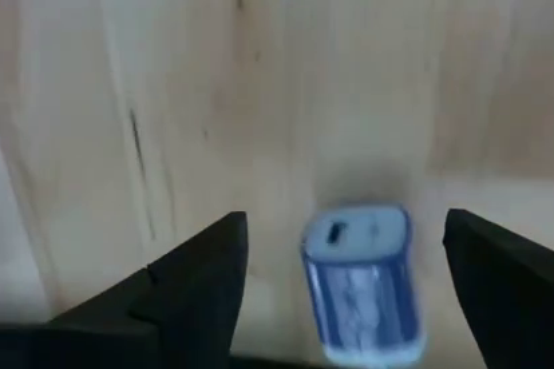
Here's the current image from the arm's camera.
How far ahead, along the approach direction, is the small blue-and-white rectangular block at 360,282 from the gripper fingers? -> ~1.2 centimetres
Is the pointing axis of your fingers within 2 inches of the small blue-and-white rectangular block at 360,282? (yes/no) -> Yes
